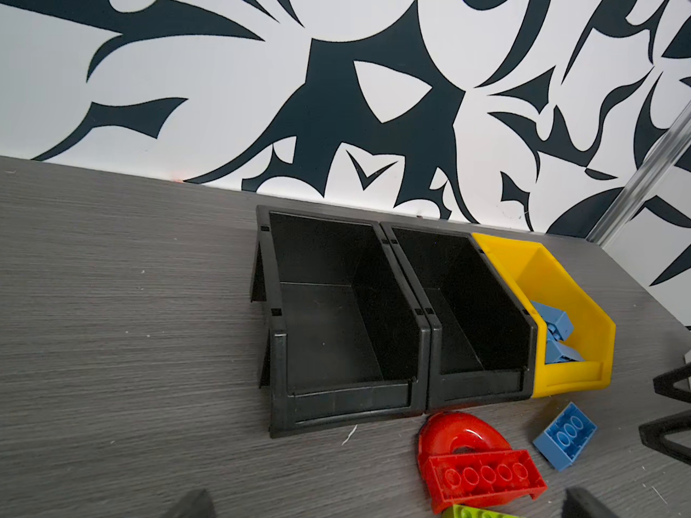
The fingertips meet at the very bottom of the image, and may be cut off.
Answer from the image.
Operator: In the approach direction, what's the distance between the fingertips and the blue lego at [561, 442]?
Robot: 18.4 cm more.
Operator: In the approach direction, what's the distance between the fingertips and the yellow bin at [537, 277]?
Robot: 37.2 cm more.
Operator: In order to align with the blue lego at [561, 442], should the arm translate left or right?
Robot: It's right for the blue lego at [561, 442].
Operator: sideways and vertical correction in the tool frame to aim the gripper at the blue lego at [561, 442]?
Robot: To center the blue lego at [561, 442] on the tool axis, the gripper moves 17.0 cm right and 16.8 cm down.
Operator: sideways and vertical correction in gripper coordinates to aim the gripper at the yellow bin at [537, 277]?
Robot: Move the gripper 20.7 cm right and 8.9 cm down.
